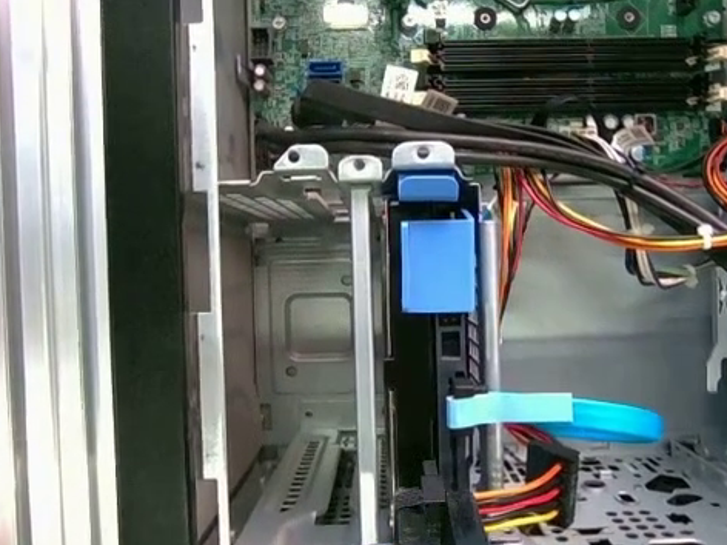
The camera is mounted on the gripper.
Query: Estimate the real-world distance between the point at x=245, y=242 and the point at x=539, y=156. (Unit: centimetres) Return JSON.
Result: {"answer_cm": 14.7}
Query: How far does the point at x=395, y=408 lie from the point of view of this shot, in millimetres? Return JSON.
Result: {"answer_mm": 176}
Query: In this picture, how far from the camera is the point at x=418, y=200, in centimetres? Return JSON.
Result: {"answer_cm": 17.5}
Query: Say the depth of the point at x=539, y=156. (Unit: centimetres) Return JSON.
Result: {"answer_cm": 24.4}
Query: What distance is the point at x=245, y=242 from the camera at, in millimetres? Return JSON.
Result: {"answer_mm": 305}
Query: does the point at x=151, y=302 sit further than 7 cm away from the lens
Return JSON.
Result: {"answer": true}
